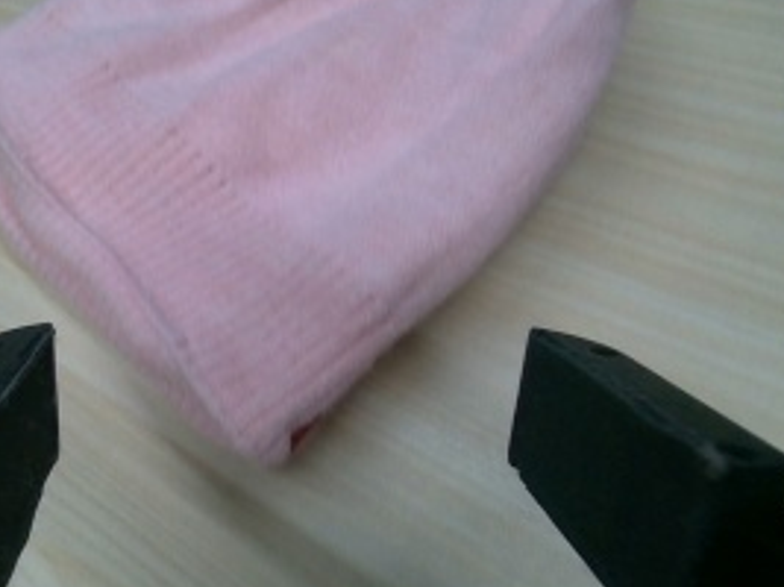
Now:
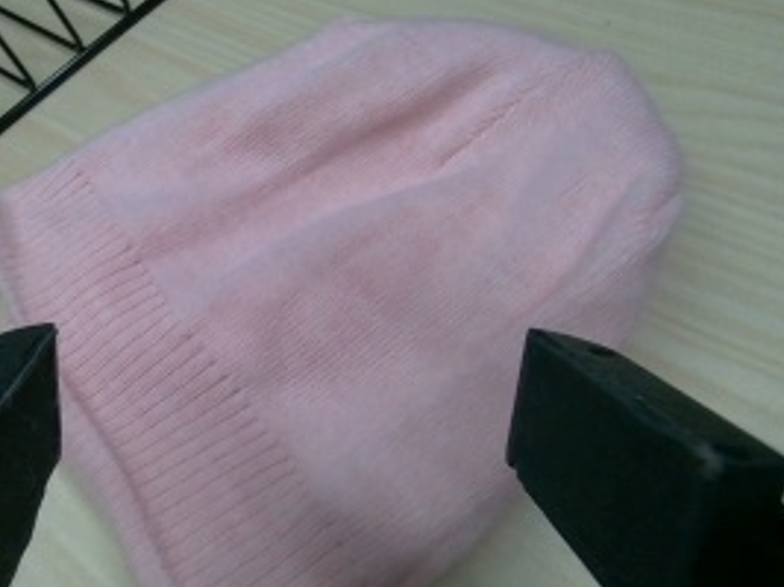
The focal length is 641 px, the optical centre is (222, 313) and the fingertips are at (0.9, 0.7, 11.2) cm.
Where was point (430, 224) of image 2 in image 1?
[405, 19]
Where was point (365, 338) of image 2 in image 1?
[349, 122]
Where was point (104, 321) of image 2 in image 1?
[85, 130]
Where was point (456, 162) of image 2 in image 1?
out of view
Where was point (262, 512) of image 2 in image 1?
[259, 270]
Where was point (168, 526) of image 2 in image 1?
[164, 295]
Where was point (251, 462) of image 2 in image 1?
[243, 237]
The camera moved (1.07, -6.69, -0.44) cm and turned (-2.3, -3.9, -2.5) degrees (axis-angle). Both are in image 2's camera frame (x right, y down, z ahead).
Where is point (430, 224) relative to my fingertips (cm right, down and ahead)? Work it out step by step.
Same point in image 1: (405, 19)
Lens distortion: small
With the camera's turn undone = (405, 19) rotated by (2.3, 3.9, 2.5) degrees = (471, -10)
Disparity in y = -10 − 224 = -234 px
Pixels from centre = -10 − 313 = -323 px
Depth = (focal length × move down − pixels from centre × move ahead) / disparity = (641 × (-6.69) − (-323) × (-0.44)) / (-234) = (-4288.29 − 142.12) / (-234) = -4430.41 / (-234) = 18.9 cm
Right of the camera = (x − centre x) × depth / focal length = (430 − 222) × 18.9 / 641 = 6.1 cm
Down from the camera = (y − centre y) × depth / focal length = (224 − 313) × 18.9 / 641 = -2.6 cm
From the fingertips = (right, down, depth) − fingertips = (6.1, -2.6, 18.9) − (0.9, 0.7, 11.2) = (5.2, -3.3, 7.7) cm
If I closed now, would that point be between the fingertips? no
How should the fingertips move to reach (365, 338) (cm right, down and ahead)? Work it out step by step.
Same point in image 1: (349, 122)
Lens distortion: small
With the camera's turn undone = (349, 122) rotated by (2.3, 3.9, 2.5) degrees = (406, 97)
Disparity in y = 97 − 338 = -241 px
Pixels from centre = 97 − 313 = -216 px
Depth = (focal length × move down − pixels from centre × move ahead) / disparity = (641 × (-6.69) − (-216) × (-0.44)) / (-241) = (-4288.29 − 95.04) / (-241) = -4383.33 / (-241) = 18.2 cm
Right of the camera = (x − centre x) × depth / focal length = (365 − 222) × 18.2 / 641 = 4.1 cm
Down from the camera = (y − centre y) × depth / focal length = (338 − 313) × 18.2 / 641 = 0.7 cm
From the fingertips = (right, down, depth) − fingertips = (4.1, 0.7, 18.2) − (0.9, 0.7, 11.2) = (3.2, 0.0, 7.0) cm
If I closed now, would that point be between the fingertips? no
